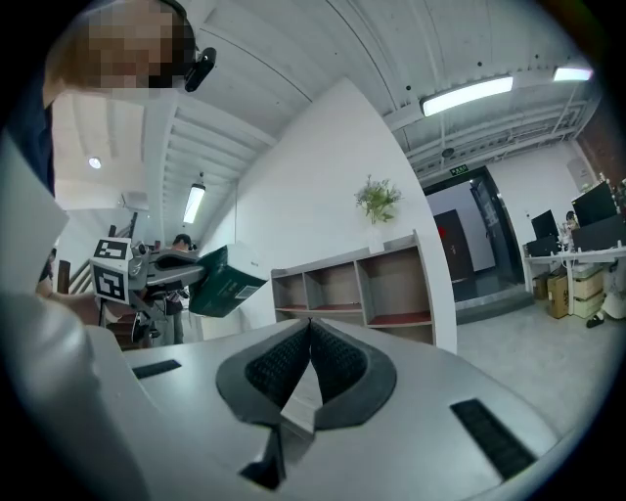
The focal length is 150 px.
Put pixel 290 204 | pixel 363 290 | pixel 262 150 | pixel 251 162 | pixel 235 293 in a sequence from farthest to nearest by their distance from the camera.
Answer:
pixel 251 162
pixel 262 150
pixel 290 204
pixel 363 290
pixel 235 293

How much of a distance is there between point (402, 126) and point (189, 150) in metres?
2.764

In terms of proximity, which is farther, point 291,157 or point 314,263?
point 291,157

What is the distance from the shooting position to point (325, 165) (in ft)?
3.103

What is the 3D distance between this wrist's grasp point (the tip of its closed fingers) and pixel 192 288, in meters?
0.267

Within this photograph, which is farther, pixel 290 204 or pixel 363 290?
pixel 290 204

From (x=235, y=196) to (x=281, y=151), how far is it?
46.40 inches

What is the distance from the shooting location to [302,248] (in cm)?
100.6

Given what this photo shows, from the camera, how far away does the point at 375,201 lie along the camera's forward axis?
1.904 ft

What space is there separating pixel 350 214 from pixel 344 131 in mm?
624

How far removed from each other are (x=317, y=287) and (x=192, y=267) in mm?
704

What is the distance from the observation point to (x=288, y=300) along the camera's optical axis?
1026 millimetres

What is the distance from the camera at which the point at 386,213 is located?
60.9 centimetres

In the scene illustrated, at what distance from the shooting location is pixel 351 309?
0.609 m

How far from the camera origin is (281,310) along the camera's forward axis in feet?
2.971

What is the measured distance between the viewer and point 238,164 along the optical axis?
189.1cm

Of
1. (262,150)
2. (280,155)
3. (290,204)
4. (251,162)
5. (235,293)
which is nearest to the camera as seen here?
(235,293)

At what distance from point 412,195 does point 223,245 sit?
8.426 ft

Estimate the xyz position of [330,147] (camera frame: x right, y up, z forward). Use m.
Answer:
(0.121, 0.709, 0.931)

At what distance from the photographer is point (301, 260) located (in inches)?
39.44

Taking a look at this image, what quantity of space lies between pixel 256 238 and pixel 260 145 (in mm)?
1282

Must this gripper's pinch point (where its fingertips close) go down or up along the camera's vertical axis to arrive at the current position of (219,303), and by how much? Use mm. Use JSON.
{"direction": "down", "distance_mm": 55}

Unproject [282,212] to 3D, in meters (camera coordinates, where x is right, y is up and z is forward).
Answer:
(-0.259, 0.287, 1.208)

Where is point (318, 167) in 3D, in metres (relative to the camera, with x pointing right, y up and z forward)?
(0.038, 0.569, 0.988)

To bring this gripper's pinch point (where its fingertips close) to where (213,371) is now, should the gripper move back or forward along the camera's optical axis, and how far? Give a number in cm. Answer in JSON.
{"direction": "back", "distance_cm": 6.8}

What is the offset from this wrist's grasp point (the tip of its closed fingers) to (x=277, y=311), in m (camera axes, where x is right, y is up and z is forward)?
(-0.236, -0.385, 0.833)

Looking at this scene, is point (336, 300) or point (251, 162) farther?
point (251, 162)
